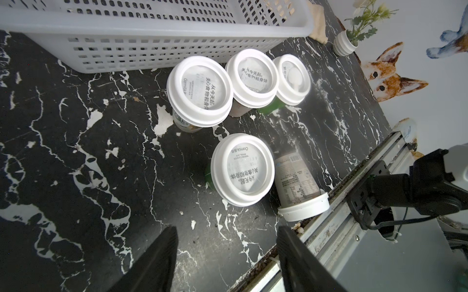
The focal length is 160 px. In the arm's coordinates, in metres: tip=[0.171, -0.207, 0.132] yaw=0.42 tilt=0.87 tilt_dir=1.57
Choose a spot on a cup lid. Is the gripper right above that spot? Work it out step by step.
Cup lid: at (242, 166)
Spot straight below the gripper: (184, 215)
Offset right in the picture ~ 0.043 m
Offset up in the picture ~ 0.049 m
Picture right, in the arm's axes = (cos(yaw), sin(yaw)) = (cos(0.42), sin(0.42)) = (0.913, 0.408)
Picture up, in the arm's axes = (-sin(yaw), cos(yaw)) = (-0.408, 0.913)
Move = offset right * picture right + offset up * picture up = 0.043 * (0.913, 0.408) + 0.049 * (-0.408, 0.913) = (0.019, 0.062) m
Target = tip + move = (0.171, -0.207) + (0.019, 0.062) = (0.190, -0.145) m
Distance to move = sqrt(0.019**2 + 0.062**2) = 0.065 m
Lined up (within 0.02 m)? 0.065 >= 0.02, so no
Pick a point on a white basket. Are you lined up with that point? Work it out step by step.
White basket: at (86, 23)
Spot straight below the gripper: (184, 215)
Offset right in the picture ~ -0.095 m
Offset up in the picture ~ 0.123 m
Picture right, in the arm's axes = (cos(yaw), sin(yaw)) = (cos(0.42), sin(0.42)) = (0.913, 0.408)
Picture up, in the arm's axes = (-sin(yaw), cos(yaw)) = (-0.408, 0.913)
Move = offset right * picture right + offset up * picture up = -0.095 * (0.913, 0.408) + 0.123 * (-0.408, 0.913) = (-0.137, 0.074) m
Target = tip + move = (0.171, -0.207) + (-0.137, 0.074) = (0.034, -0.133) m
Distance to move = sqrt((-0.137)**2 + 0.074**2) = 0.156 m
Lined up (within 0.02 m)? 0.156 >= 0.02, so no
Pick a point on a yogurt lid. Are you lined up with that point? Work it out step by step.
Yogurt lid: at (251, 69)
Spot straight below the gripper: (184, 215)
Offset right in the picture ~ 0.057 m
Offset up in the picture ~ 0.170 m
Picture right, in the arm's axes = (cos(yaw), sin(yaw)) = (cos(0.42), sin(0.42)) = (0.913, 0.408)
Picture up, in the arm's axes = (-sin(yaw), cos(yaw)) = (-0.408, 0.913)
Move = offset right * picture right + offset up * picture up = 0.057 * (0.913, 0.408) + 0.170 * (-0.408, 0.913) = (-0.017, 0.178) m
Target = tip + move = (0.171, -0.207) + (-0.017, 0.178) = (0.154, -0.029) m
Distance to move = sqrt((-0.017)**2 + 0.178**2) = 0.179 m
Lined up (within 0.02 m)? 0.179 >= 0.02, so no
